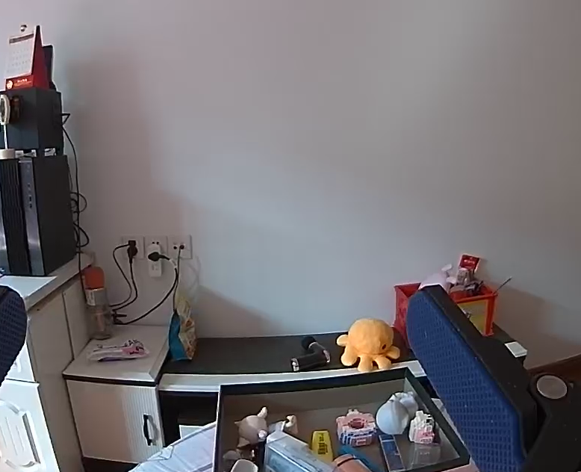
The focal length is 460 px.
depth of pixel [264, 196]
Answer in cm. 159.1 centimeters
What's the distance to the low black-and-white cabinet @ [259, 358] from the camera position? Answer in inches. 58.9 inches
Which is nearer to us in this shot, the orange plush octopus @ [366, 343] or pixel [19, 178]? Pixel [19, 178]
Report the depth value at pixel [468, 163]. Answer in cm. 162.8 centimeters
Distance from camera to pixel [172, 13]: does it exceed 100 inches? No
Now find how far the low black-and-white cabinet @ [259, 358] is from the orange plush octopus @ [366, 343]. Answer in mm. 353 millimeters
